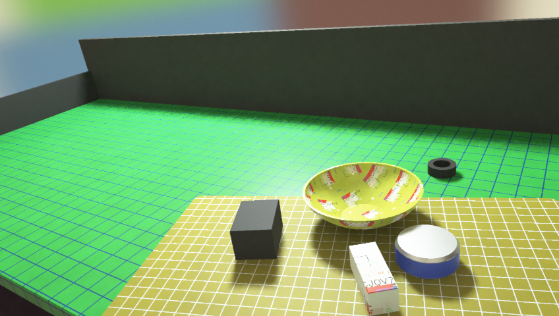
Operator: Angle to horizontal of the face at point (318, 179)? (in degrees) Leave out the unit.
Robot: 62
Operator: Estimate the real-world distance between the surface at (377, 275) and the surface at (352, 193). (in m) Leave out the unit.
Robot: 0.249
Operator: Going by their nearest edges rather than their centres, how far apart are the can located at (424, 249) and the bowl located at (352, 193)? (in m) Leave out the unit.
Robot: 0.017
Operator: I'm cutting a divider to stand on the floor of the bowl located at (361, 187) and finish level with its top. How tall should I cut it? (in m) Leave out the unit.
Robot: 0.053
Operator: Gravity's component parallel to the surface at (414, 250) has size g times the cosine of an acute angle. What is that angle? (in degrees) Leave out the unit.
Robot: 90
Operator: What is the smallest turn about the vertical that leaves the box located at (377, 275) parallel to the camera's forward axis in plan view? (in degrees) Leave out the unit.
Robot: 2
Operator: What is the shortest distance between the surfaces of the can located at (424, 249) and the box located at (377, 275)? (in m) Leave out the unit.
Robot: 0.025
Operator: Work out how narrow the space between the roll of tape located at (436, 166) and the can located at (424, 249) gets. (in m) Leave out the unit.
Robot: 0.205
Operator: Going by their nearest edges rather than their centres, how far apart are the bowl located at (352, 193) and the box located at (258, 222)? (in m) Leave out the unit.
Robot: 0.040
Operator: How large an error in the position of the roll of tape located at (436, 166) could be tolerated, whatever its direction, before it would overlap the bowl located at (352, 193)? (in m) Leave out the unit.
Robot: 0.096
